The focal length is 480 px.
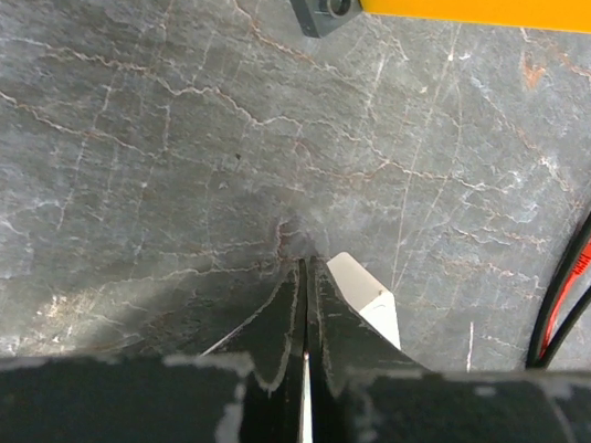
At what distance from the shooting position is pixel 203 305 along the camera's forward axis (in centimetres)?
16.4

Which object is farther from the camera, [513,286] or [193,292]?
[513,286]

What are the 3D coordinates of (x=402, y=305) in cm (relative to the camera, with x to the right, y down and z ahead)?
(5.0, 3.9, 22.3)

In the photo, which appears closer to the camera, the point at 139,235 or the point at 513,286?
the point at 139,235

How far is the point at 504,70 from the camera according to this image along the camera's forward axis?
0.198m

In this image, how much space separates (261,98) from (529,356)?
0.273 metres

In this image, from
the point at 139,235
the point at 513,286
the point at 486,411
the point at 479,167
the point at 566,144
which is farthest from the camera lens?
the point at 513,286

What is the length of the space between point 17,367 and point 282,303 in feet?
0.245

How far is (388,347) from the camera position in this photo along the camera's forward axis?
0.083m

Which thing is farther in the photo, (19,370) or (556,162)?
(556,162)

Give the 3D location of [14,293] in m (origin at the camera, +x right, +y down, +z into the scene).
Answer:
(-0.075, 0.019, 0.131)

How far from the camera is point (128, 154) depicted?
0.132 meters

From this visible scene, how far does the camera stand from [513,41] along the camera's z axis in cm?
19.4

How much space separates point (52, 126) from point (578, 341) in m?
0.386

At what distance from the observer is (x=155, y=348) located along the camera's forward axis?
161 millimetres

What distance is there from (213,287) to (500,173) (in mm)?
147

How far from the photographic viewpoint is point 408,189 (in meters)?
0.195

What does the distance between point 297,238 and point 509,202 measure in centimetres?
12.6

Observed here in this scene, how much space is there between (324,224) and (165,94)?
0.075 meters

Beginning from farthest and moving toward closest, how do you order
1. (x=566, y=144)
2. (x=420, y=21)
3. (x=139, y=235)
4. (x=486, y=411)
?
(x=566, y=144), (x=420, y=21), (x=139, y=235), (x=486, y=411)

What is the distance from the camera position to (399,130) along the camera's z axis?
0.591 ft

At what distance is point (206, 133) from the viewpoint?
0.463 ft

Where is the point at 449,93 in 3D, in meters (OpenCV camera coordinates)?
(0.061, -0.051, 0.186)
